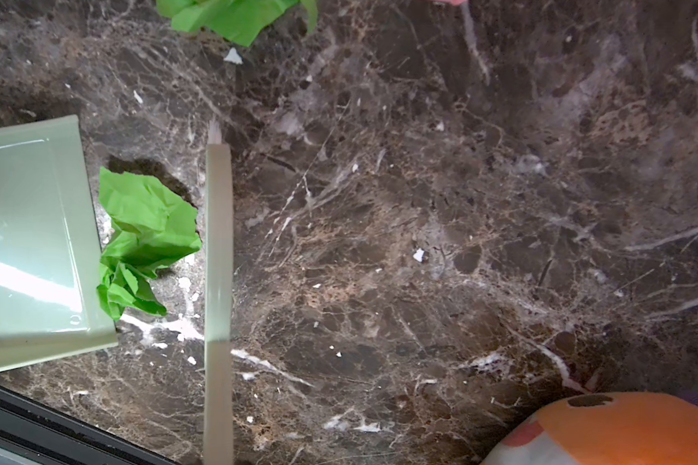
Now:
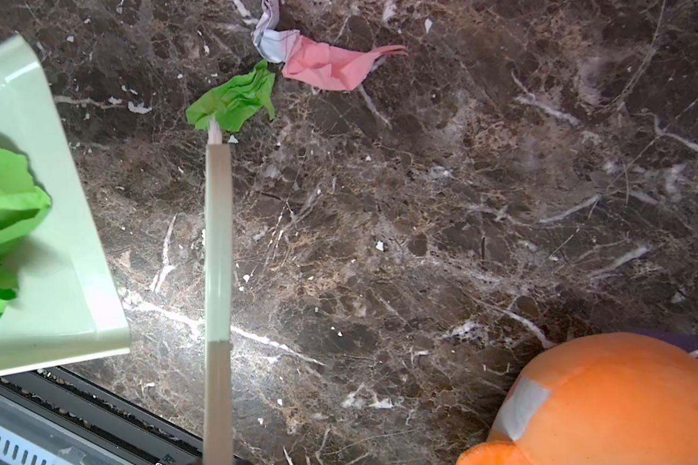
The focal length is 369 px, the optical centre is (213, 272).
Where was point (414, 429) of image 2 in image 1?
[396, 452]
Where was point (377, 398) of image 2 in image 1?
[365, 422]
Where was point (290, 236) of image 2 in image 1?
[299, 228]
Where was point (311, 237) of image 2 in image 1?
[330, 232]
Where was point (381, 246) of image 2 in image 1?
[420, 255]
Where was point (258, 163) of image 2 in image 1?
[270, 106]
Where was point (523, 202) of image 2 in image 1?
[617, 222]
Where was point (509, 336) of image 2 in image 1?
[532, 372]
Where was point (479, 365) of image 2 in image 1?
[487, 397]
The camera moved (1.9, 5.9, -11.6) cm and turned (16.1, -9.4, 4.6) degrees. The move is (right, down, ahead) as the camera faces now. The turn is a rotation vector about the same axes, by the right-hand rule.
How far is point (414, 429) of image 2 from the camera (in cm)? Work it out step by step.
Same point in image 1: (396, 452)
Lens distortion: small, but non-square pixels can throw off triangulation
Estimated depth ~ 33.3 cm
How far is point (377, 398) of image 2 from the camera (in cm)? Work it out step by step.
Same point in image 1: (365, 422)
Lens distortion: small, but non-square pixels can throw off triangulation
Estimated depth ~ 33.3 cm
